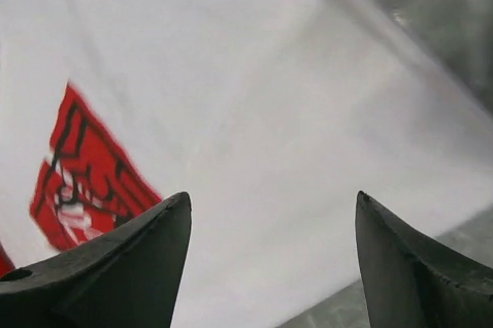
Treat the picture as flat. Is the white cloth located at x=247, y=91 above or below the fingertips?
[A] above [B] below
[A] above
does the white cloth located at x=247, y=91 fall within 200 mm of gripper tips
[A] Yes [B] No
[A] Yes
